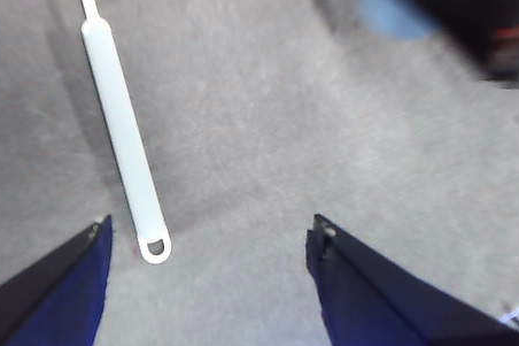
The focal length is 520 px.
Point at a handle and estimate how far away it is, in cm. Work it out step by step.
Pixel: (113, 90)
Opposite edges: (93, 17), (160, 262)
Span in pixels = sqrt((160 - 93)^2 + (262 - 17)^2) = 254 px
True span: about 17.1 cm
Distance from the camera = focal length * true span / span in pixels = 520 * 17.1 / 254 = 35.0 cm
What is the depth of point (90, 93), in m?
0.37
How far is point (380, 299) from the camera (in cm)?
9.0
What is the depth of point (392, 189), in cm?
39.7
